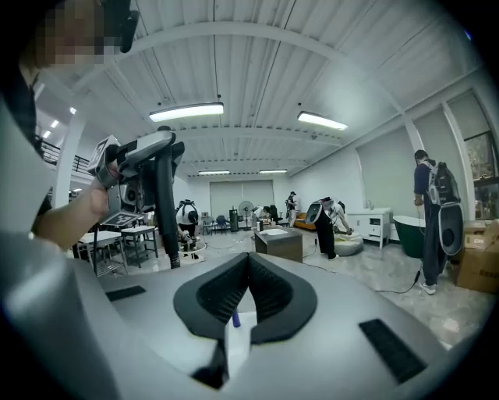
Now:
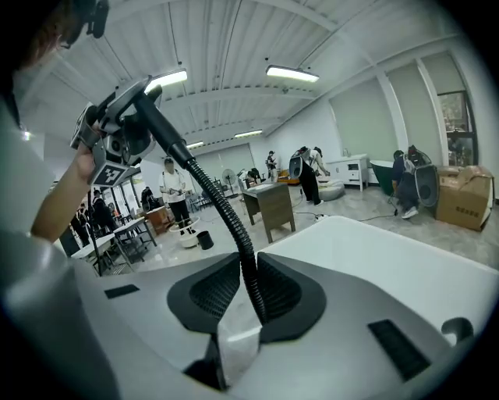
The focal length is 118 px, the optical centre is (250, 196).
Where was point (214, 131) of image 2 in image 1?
[242, 164]
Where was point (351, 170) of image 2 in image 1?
[372, 225]
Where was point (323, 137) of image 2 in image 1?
[347, 185]
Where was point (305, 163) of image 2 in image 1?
[323, 212]
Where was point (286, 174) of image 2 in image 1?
[304, 217]
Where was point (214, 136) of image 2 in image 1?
[240, 168]
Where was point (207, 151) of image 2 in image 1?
[231, 180]
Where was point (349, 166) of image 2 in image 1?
[371, 220]
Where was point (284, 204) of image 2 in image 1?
[294, 256]
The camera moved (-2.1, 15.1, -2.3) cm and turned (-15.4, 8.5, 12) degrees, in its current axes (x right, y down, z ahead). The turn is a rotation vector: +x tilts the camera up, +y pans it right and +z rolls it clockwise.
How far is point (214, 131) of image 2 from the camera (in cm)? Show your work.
Same point in image 1: (242, 164)
Lens distortion: too large to triangulate
Depth by eye ≈ 395.2 cm
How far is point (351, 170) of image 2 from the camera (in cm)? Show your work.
Same point in image 1: (372, 225)
Lens distortion: too large to triangulate
Depth by eye ≈ 231.3 cm
